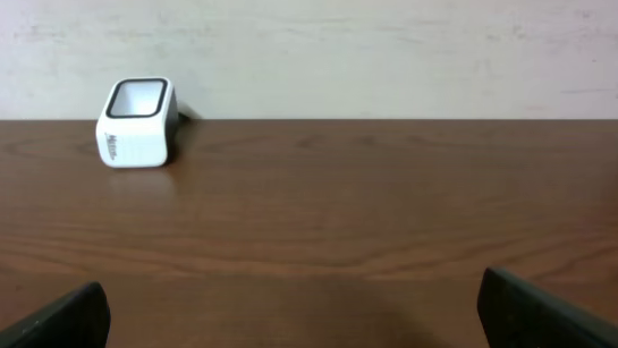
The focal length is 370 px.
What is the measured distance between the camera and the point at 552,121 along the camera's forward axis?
0.612 metres

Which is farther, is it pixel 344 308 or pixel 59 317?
pixel 344 308

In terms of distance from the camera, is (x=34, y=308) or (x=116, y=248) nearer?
(x=34, y=308)

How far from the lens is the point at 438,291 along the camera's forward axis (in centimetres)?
30.9

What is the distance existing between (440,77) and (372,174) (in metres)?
0.213

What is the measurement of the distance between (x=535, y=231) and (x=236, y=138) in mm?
388

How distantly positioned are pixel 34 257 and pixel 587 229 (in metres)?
0.539

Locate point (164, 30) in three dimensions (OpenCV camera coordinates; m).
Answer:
(-0.211, -0.211, 0.524)

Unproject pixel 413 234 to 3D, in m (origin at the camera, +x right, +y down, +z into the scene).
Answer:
(0.102, 0.059, 0.370)

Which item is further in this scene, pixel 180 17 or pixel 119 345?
pixel 180 17

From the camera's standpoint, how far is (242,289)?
0.999ft

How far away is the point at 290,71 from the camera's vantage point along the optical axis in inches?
22.04

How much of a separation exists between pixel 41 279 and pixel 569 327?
1.232 feet

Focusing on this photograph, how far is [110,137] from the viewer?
435 mm

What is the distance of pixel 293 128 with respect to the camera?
1.896 ft

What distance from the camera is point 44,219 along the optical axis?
1.236 feet

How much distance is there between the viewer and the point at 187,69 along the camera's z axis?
0.556 meters
